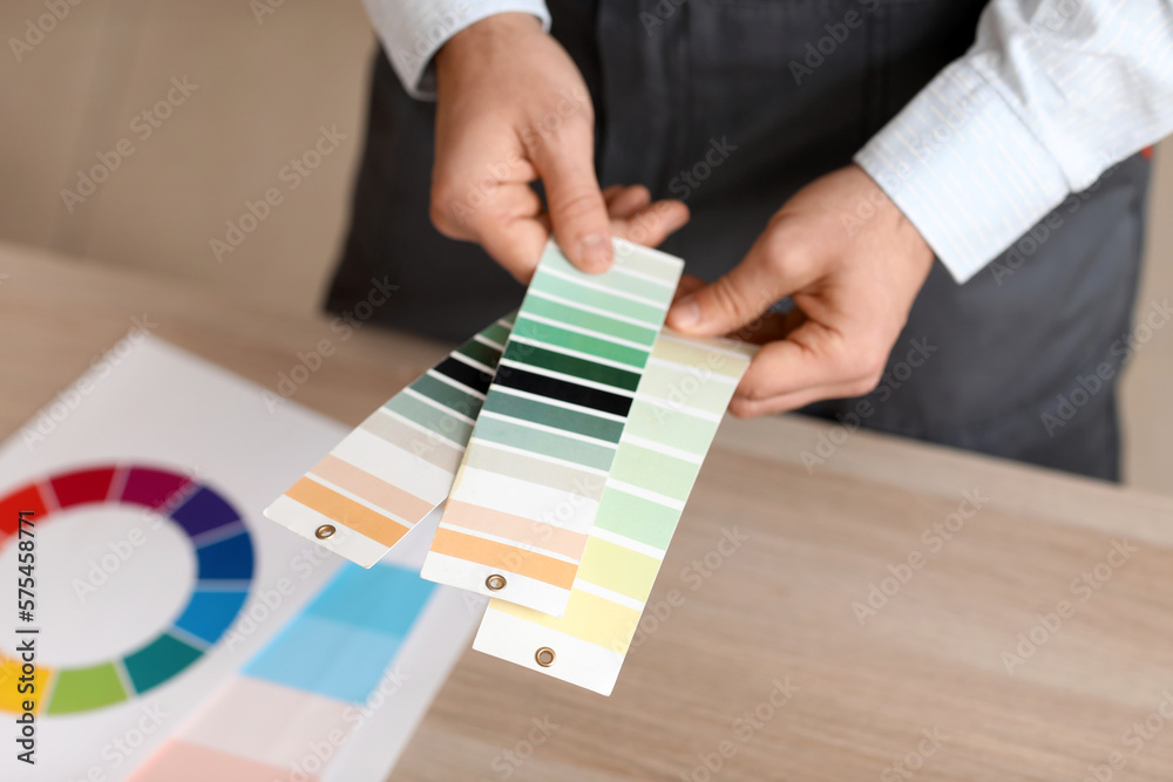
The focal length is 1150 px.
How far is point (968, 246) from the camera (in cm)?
62.5
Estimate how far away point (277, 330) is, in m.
0.711
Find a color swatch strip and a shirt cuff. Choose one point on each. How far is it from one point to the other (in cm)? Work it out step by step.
Color swatch strip: at (551, 428), depth: about 50.0 cm
Shirt cuff: at (963, 170), depth: about 60.7 cm
Gap in the image plane: about 25.2 cm
Depth gap = 60.7 - 50.0 = 10.7 cm
Straight-line distance = sqrt(gap in the image plane^2 + depth gap^2) = sqrt(25.2^2 + 10.7^2) = 27.4 cm
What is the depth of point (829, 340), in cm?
60.5
